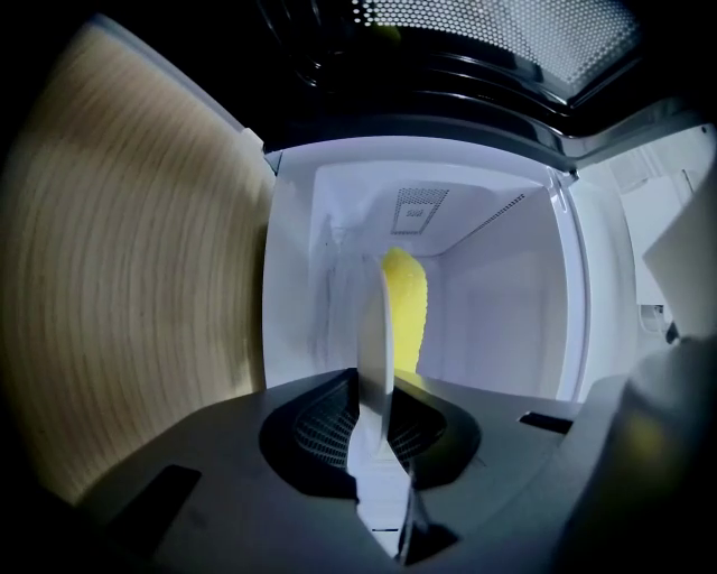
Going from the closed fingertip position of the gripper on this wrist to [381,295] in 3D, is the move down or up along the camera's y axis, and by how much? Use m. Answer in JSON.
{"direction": "up", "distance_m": 0.049}

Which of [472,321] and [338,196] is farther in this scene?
[472,321]

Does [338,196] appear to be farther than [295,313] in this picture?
Yes

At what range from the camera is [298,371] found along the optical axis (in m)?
0.091

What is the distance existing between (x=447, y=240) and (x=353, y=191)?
18.9 cm

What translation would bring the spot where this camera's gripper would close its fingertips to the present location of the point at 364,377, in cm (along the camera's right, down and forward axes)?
(-0.5, 0.1, -1.6)

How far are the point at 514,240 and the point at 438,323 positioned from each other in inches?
8.38

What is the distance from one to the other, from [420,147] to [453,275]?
0.749 feet

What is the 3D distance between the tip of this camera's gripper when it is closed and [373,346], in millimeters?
30

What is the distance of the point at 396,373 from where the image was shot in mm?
87

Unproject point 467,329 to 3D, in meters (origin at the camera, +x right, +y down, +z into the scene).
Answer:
(0.159, 0.063, 0.222)

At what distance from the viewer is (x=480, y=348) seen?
190 millimetres

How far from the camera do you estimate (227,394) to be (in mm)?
80

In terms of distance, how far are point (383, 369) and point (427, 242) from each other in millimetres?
251

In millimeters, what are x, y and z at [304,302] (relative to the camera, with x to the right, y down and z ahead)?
(-31, 9, 93)

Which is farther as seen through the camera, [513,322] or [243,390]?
[513,322]

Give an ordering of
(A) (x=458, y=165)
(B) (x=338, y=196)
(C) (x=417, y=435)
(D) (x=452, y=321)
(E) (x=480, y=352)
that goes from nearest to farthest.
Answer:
(C) (x=417, y=435) → (A) (x=458, y=165) → (B) (x=338, y=196) → (E) (x=480, y=352) → (D) (x=452, y=321)

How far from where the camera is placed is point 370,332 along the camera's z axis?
9.2cm

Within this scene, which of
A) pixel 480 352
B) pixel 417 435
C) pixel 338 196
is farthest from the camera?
pixel 480 352

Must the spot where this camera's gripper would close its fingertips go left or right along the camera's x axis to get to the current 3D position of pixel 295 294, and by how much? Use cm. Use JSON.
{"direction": "left", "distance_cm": 4.5}

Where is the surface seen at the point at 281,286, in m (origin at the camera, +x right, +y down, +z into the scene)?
(-0.045, 0.000, 0.092)

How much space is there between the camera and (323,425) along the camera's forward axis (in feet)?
0.228

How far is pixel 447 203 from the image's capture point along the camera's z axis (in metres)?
0.161

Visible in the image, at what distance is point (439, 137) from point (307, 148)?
3.23 inches

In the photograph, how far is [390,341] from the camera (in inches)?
3.18

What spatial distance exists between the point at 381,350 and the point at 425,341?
0.260 metres

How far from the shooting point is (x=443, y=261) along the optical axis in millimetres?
297
